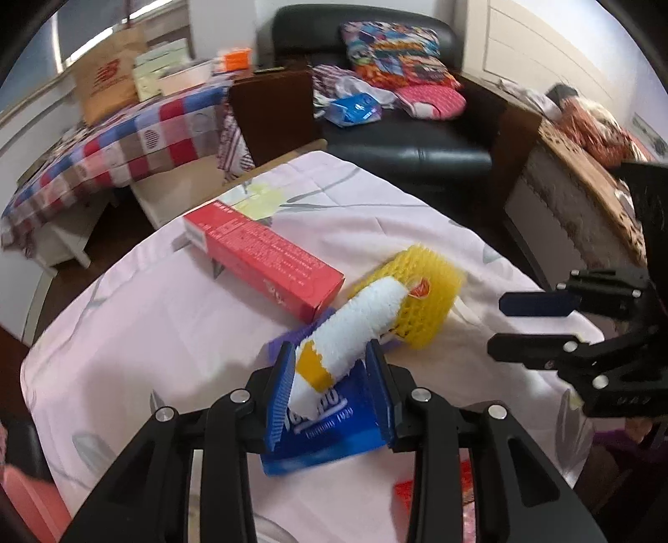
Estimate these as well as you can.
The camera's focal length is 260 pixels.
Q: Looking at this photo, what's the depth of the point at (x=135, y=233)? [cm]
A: 89.9cm
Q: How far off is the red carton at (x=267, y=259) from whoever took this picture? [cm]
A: 17.0cm
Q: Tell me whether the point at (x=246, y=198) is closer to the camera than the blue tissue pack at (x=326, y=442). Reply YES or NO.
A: NO
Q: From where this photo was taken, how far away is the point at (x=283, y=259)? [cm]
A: 17.4cm
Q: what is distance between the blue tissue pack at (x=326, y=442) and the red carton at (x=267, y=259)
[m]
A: 0.121m
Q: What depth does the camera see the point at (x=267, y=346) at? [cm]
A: 17.2cm
